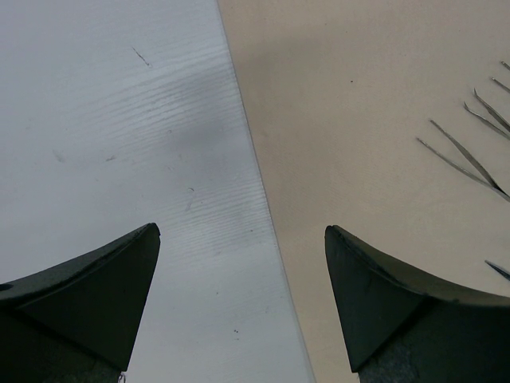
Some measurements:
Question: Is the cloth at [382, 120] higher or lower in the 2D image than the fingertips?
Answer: In the 2D image, the cloth at [382, 120] appears higher than the fingertips.

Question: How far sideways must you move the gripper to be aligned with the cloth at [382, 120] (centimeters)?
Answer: Estimate: 12.2 centimeters to the right.

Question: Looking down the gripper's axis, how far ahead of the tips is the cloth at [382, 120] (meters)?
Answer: The cloth at [382, 120]: 0.155 meters.

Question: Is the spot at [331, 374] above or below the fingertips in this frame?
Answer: The spot at [331, 374] appears below the fingertips in the frame.

